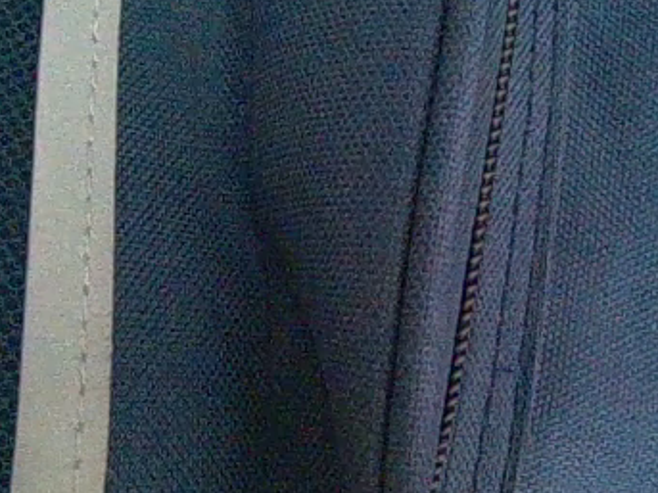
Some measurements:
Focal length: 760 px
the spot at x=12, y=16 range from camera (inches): 5
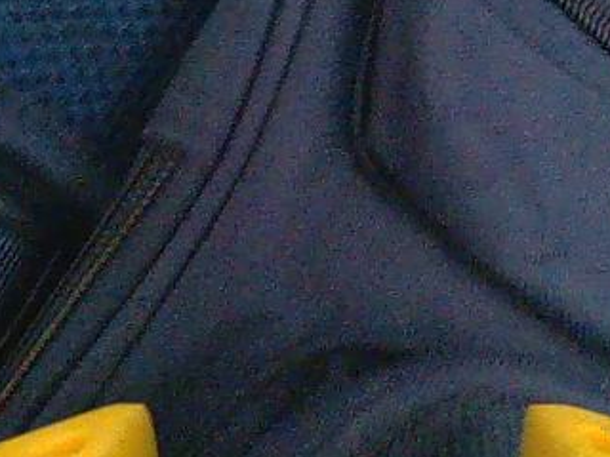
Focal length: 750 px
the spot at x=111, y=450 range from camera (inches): 3
